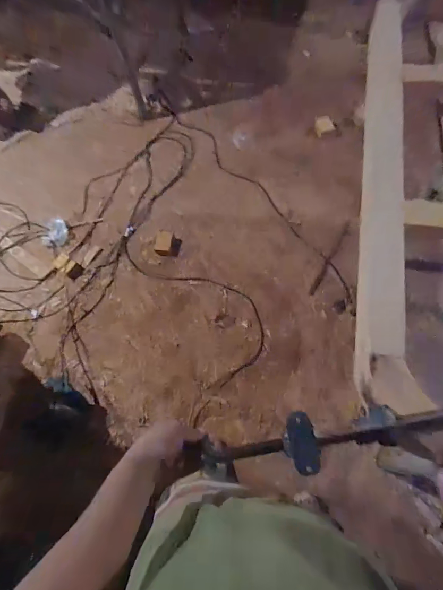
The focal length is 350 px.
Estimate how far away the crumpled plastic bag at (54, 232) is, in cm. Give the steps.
Edges: (55, 218), (55, 247)
True size ≈ 14.8 cm
Apparent size = 247 − 218 = 29 px
Depth = focal length × true size ÷ apparent size = 350 × 14.8 ÷ 29 = 178.6 cm
